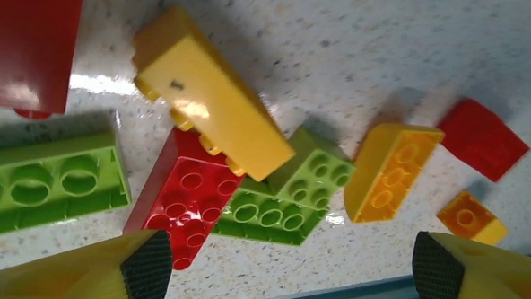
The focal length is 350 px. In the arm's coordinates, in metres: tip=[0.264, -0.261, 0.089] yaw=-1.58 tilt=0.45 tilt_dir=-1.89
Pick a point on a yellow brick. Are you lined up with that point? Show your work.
Yellow brick: at (216, 106)
Going straight down, the gripper lands at: (241, 151)
Gap right in the picture: about -0.007 m
Gap up in the picture: about 0.021 m
Picture right, in the arm's axes = (cos(yaw), sin(yaw)) = (cos(-1.58), sin(-1.58)) = (-0.009, -1.000)
Picture up, in the arm's axes = (-sin(yaw), cos(yaw)) = (1.000, -0.009)
Move = gap right * picture right + gap up * picture up = -0.007 * (-0.009, -1.000) + 0.021 * (1.000, -0.009) = (0.021, 0.007) m
Target = tip + move = (0.264, -0.261) + (0.021, 0.007) = (0.285, -0.254) m
Distance to move = sqrt(0.021^2 + 0.007^2) = 0.022 m
Lined up (within 0.02 m)? 0.022 >= 0.02, so no
